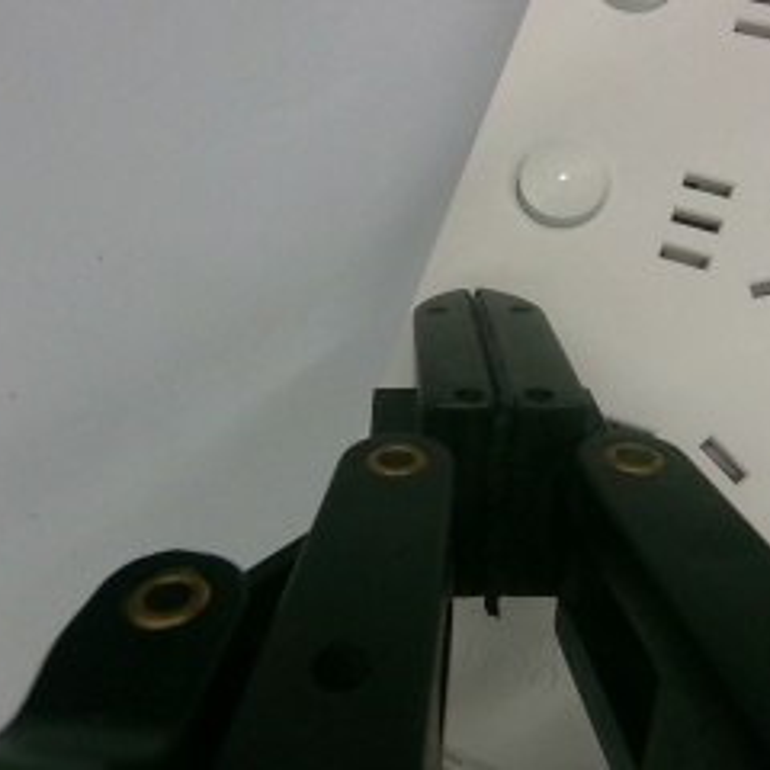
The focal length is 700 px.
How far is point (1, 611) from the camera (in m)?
0.152
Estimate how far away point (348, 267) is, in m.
0.158
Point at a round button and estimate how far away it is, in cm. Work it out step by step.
Pixel: (563, 184)
Edges: (518, 184), (607, 184)
Size in the image = 607 - 518 = 89 px
Physical size ~ 1.5 cm
Distance from the camera = focal length * physical size / size in the image = 700 * 1.5 / 89 = 11.8 cm
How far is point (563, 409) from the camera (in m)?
0.078
